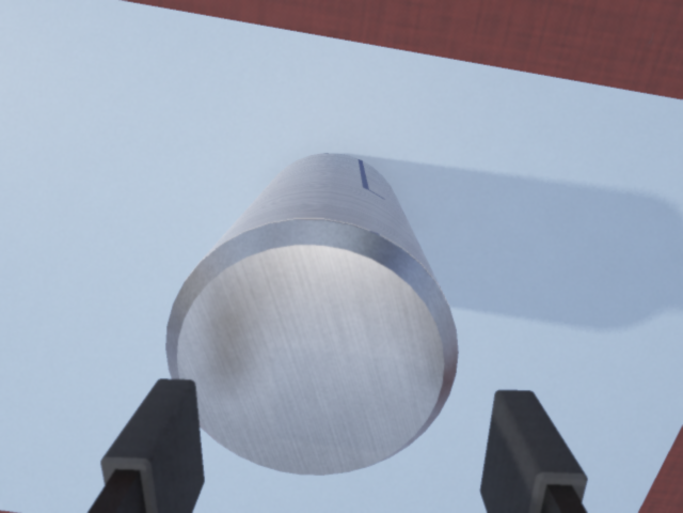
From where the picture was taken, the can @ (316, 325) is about 9.4 centimeters away.
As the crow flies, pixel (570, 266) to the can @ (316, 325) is 17.1 centimeters.
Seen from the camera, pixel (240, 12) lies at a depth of 18.4 centimeters.
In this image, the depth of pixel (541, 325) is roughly 23.0 centimeters.
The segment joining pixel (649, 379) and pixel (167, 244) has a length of 25.9 centimeters.
